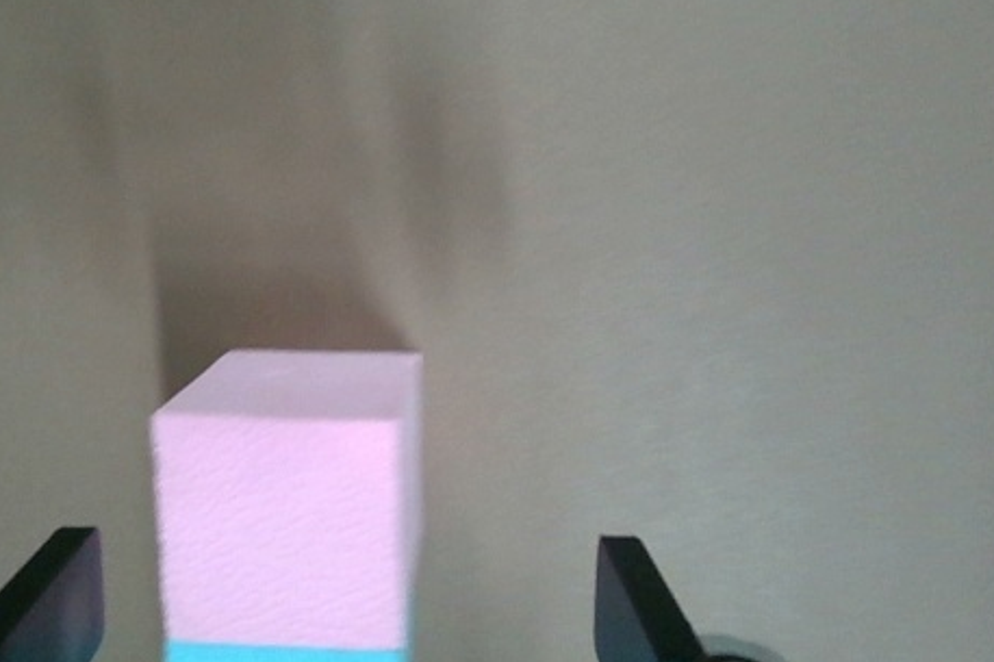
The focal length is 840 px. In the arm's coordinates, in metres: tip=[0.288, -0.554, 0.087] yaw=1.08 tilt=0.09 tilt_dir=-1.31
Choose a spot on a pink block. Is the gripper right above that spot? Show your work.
Pink block: pixel (289, 456)
Spot straight below the gripper: (370, 501)
Error right in the picture ≈ -0.019 m
Error up in the picture ≈ 0.010 m
Picture right, in the arm's axes = (cos(yaw), sin(yaw)) = (cos(1.08), sin(1.08)) = (0.471, 0.882)
Picture up, in the arm's axes = (-sin(yaw), cos(yaw)) = (-0.882, 0.471)
Move = error right × picture right + error up × picture up = -0.019 × (0.471, 0.882) + 0.010 × (-0.882, 0.471) = (-0.018, -0.012) m
Goal = tip + move = (0.288, -0.554) + (-0.018, -0.012) = (0.270, -0.566) m
Distance to move = √((-0.018)² + (-0.012)²) = 0.022 m
Lined up (within 0.02 m)? 0.022 ≥ 0.02, so no
